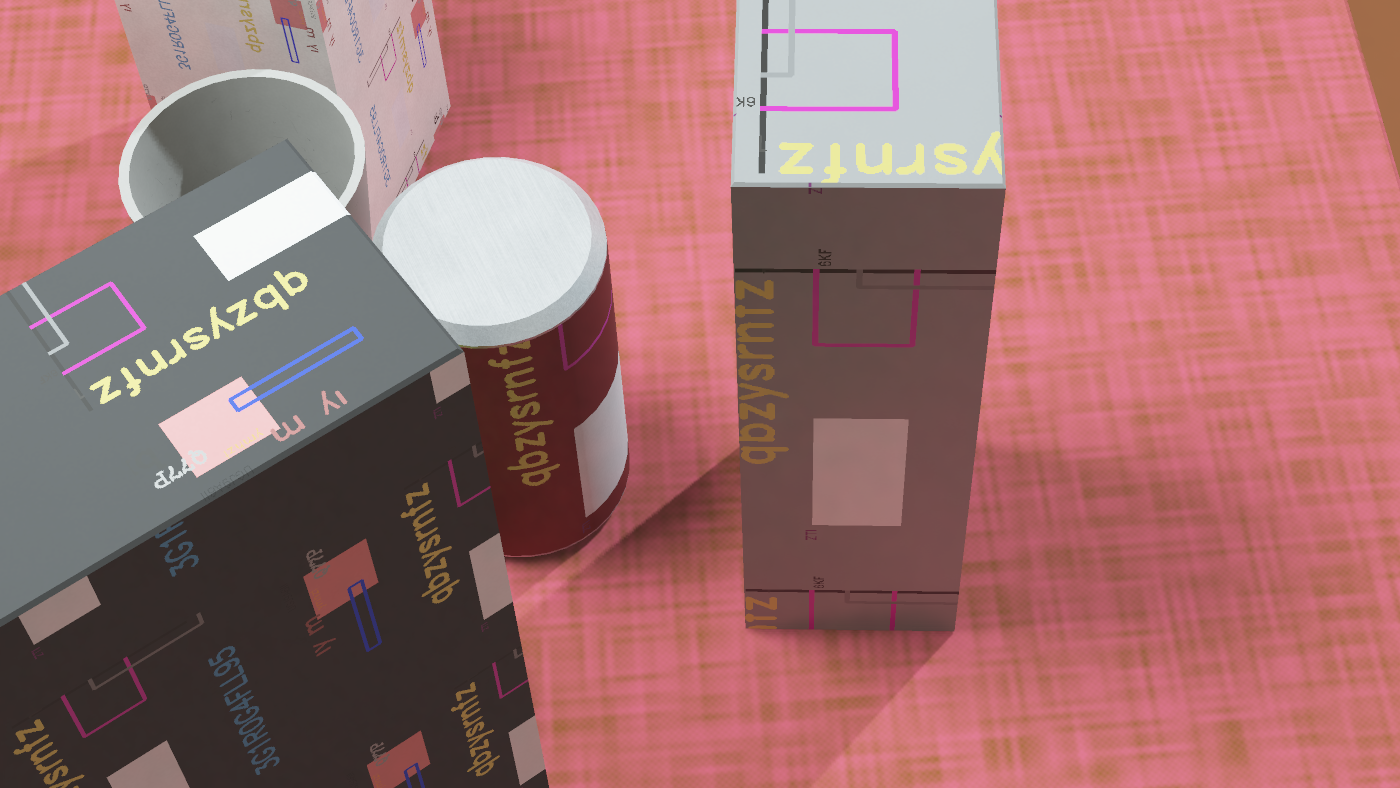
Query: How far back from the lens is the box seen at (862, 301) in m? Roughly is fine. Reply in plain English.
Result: The box seen at (862, 301) sits about 0.60 meters away.
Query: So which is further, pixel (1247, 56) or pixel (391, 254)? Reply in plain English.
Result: Pixel (1247, 56) is farther.
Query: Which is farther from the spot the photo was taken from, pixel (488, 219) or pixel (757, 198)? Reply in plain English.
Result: The more distant is pixel (488, 219).
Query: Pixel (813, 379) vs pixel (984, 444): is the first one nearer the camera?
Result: Yes
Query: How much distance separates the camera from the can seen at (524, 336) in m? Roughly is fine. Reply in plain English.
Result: The camera is 0.66 meters from the can seen at (524, 336).
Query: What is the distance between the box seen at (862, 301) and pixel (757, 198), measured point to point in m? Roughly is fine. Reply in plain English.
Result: The distance is about 0.05 meters.
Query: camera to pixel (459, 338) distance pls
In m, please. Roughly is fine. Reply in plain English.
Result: Depth: 0.66 meters.
